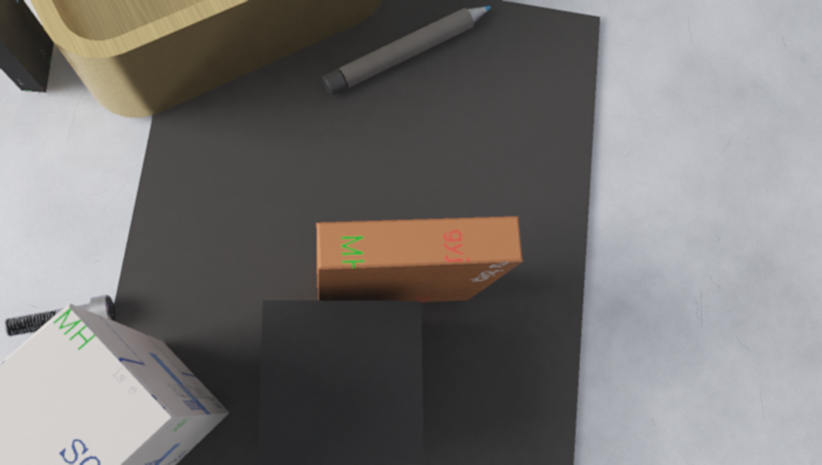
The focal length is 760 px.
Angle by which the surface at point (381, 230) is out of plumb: 90 deg
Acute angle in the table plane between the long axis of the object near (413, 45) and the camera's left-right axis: 30 deg
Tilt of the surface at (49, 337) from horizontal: 0 deg
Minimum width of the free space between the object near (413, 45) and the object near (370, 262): 8.2 cm
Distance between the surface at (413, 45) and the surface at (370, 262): 15.0 cm
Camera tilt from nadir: 15 deg
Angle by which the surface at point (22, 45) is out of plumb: 0 deg
